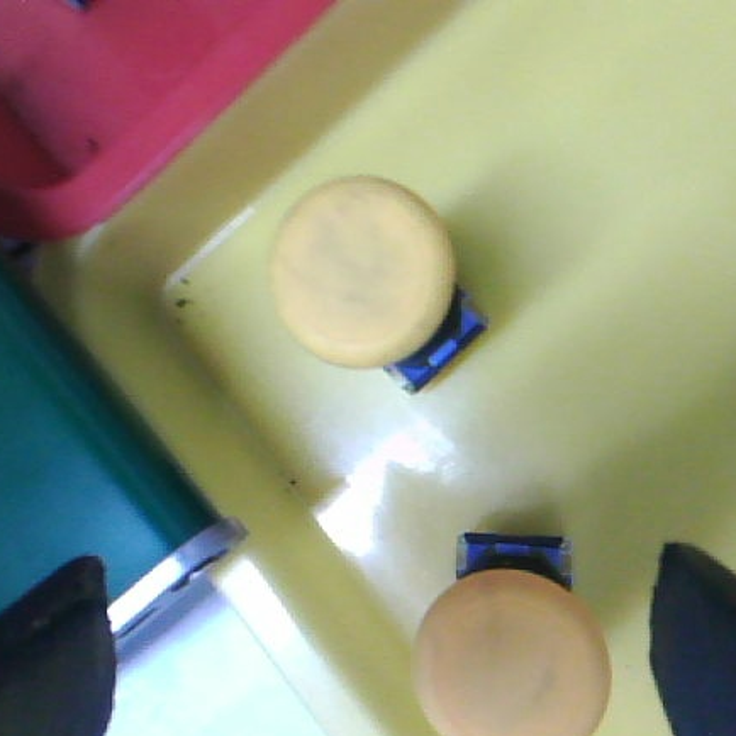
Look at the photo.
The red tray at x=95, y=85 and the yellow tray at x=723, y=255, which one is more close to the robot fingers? the yellow tray
